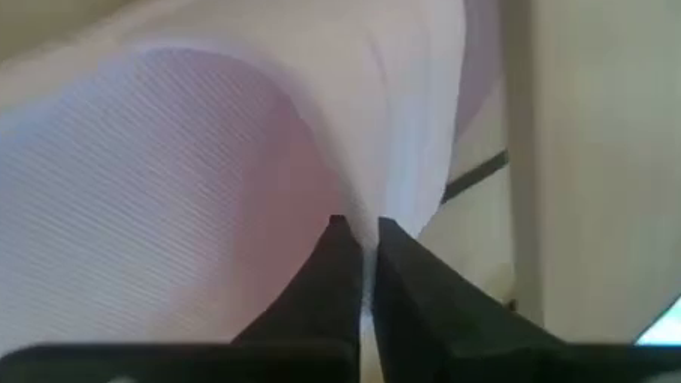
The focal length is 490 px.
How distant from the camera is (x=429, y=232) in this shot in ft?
1.129

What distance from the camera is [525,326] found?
6.7cm

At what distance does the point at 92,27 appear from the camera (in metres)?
0.186

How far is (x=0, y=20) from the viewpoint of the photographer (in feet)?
0.552

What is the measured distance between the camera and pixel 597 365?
0.037 meters

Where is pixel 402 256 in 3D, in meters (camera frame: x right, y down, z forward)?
(0.011, 0.012, 0.089)

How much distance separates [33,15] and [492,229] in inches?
12.98

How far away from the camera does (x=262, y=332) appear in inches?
2.43

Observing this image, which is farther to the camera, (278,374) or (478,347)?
(478,347)

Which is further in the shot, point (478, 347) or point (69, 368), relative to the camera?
point (478, 347)

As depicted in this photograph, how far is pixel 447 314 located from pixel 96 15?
18.4 centimetres

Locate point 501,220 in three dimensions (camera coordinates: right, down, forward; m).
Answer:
(0.125, 0.022, 0.390)

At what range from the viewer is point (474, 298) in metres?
0.074

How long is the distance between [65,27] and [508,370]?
0.199 metres

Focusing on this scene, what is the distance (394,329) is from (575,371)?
0.044 meters

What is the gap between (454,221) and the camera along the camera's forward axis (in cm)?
35.7

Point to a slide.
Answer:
(211,144)

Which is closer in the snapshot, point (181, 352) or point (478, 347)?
point (181, 352)
